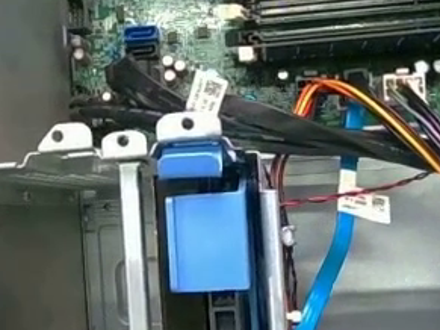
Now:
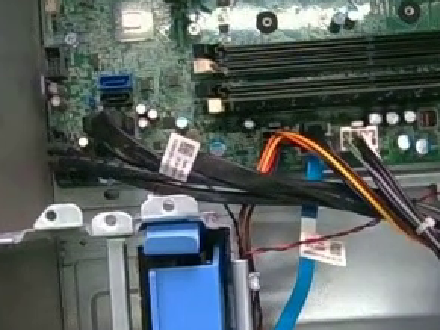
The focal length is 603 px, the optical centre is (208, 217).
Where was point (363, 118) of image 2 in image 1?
[409, 66]
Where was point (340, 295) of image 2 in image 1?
[385, 265]
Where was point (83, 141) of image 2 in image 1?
[107, 96]
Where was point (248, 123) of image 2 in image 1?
[282, 74]
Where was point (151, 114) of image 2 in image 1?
[179, 66]
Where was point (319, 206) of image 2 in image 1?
[360, 157]
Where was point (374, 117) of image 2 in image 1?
[420, 65]
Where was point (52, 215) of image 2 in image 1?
[58, 136]
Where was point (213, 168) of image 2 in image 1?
[243, 111]
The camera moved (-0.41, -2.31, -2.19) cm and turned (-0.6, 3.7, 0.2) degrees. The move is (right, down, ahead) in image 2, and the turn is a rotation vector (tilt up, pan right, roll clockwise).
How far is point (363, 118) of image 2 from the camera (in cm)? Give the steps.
In image 1: (409, 66)
Lens distortion: small
Without the rotation = (409, 66) rotated by (0.6, -3.7, -0.2) degrees = (367, 62)
Shift in y = 62 − 118 = -56 px
Pixels from centre = 62 − 217 = -155 px
Depth = (focal length × move down − pixels from centre × move ahead) / shift = (603 × (-2.31) − (-155) × (-2.19)) / (-56) = (-1392.93 − 339.45) / (-56) = -1732.38 / (-56) = 30.9 cm
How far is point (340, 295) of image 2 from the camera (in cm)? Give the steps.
In image 1: (385, 265)
Lens distortion: small
Without the rotation = (385, 265) rotated by (0.6, -3.7, -0.2) degrees = (343, 257)
Shift in y = 257 − 295 = -38 px
Pixels from centre = 257 − 217 = 40 px
Depth = (focal length × move down − pixels from centre × move ahead) / shift = (603 × (-2.31) − 40 × (-2.19)) / (-38) = (-1392.93 − (-87.6)) / (-38) = -1305.33 / (-38) = 34.4 cm
